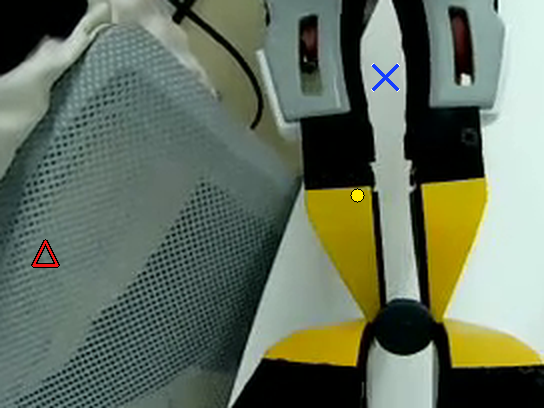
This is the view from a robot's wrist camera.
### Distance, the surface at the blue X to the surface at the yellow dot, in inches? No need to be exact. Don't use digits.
eight inches

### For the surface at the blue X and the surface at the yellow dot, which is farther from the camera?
the surface at the blue X

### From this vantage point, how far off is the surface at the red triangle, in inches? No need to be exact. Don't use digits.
eight inches

